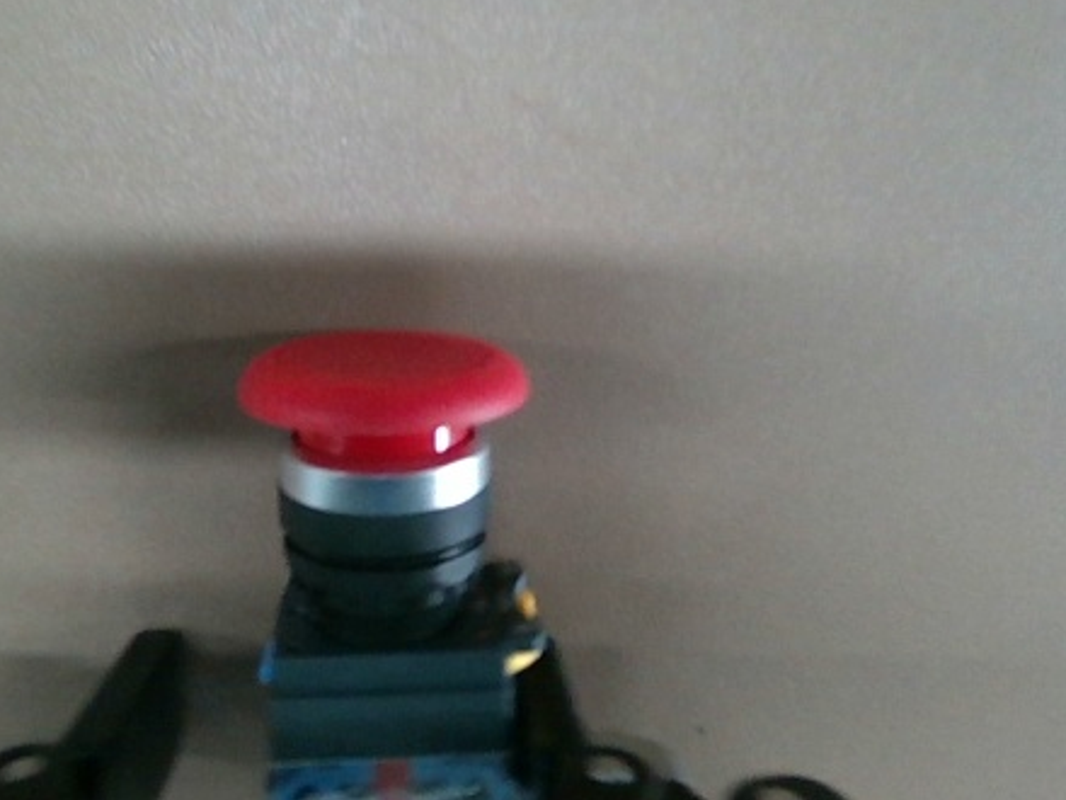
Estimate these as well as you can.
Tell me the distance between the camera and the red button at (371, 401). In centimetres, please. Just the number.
12.1
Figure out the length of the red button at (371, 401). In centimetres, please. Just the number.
3.8
